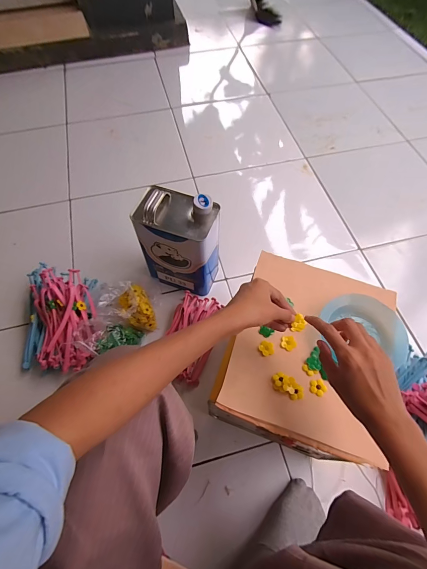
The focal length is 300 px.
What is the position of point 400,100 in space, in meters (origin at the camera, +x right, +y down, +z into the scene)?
(0.741, -0.729, 1.193)

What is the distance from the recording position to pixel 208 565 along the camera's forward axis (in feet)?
1.718

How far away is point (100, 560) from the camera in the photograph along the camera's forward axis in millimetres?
301

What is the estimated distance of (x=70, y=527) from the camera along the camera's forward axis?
28.9cm

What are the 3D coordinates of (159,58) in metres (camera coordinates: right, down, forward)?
(-0.228, -0.955, 1.267)

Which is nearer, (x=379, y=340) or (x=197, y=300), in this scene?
(x=379, y=340)

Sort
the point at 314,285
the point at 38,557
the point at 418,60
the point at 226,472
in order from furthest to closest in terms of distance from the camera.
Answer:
1. the point at 418,60
2. the point at 226,472
3. the point at 314,285
4. the point at 38,557

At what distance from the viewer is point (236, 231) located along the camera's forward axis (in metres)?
1.063

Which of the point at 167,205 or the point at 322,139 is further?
the point at 322,139

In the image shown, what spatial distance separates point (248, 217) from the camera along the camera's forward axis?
104.7 cm

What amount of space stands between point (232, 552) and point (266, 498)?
103mm

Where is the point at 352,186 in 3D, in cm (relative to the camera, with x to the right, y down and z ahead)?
(51.4, -36.3, 111.2)

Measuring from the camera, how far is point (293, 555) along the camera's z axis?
303 millimetres

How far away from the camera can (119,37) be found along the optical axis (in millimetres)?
1250

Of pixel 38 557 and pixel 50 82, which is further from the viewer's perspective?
pixel 50 82

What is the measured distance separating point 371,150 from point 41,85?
125.9 cm

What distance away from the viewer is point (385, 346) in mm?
478

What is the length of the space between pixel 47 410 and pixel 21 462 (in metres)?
0.055

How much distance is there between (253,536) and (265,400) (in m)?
0.307

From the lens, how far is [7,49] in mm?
1141

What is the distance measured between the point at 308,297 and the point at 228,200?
581 mm

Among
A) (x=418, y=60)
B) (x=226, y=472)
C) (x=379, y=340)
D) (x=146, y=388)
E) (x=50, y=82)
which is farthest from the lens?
(x=418, y=60)

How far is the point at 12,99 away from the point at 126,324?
1041 millimetres
